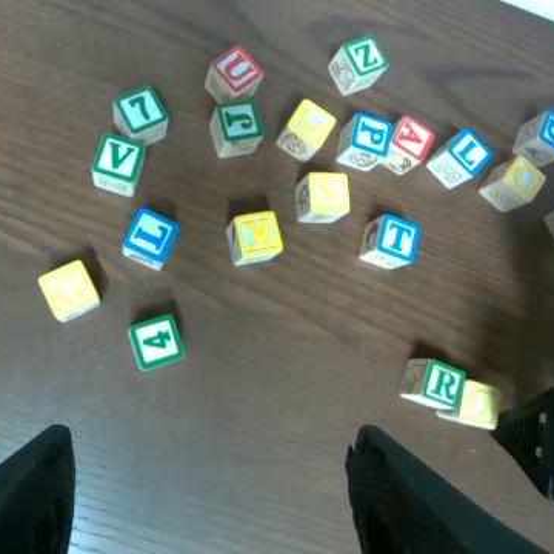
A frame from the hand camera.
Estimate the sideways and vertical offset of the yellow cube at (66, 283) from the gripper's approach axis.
left by 3.6in / down by 2.9in

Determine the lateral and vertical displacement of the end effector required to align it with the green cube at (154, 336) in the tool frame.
left by 1.4in / down by 4.2in

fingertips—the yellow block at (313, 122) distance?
12.8in

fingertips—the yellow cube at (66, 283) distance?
9.7in

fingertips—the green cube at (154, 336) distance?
9.3in

